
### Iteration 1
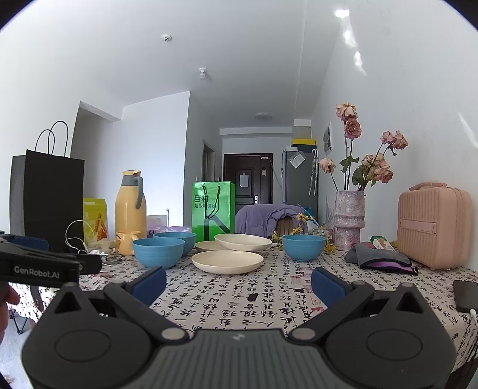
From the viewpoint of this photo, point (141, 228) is 3 feet away.
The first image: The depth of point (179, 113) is 10 feet.
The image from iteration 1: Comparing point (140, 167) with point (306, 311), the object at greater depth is point (140, 167).

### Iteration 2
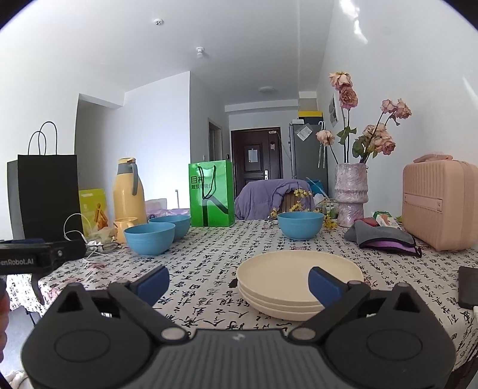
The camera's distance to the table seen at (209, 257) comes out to 2 feet.
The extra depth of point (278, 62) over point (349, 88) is 7 feet.
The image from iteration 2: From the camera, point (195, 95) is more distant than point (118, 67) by 3 feet.
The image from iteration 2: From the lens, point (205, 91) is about 12 feet away.

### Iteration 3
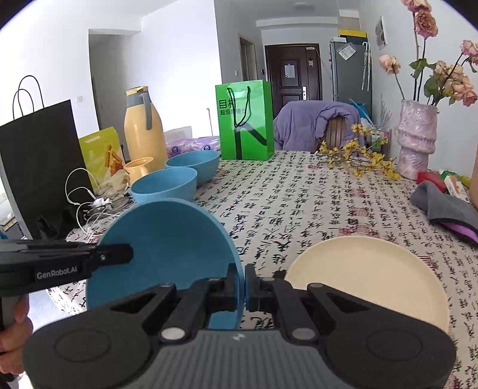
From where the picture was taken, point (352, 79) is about 7 feet away.
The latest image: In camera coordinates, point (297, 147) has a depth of 4 feet.
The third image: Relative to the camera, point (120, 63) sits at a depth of 9 feet.
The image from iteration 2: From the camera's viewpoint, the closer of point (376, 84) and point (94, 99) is point (376, 84).
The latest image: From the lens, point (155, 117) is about 2 feet away.
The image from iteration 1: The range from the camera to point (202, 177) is 13 feet.
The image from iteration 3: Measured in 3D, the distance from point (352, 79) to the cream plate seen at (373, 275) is 10 feet.
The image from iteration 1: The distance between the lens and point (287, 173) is 11 feet.
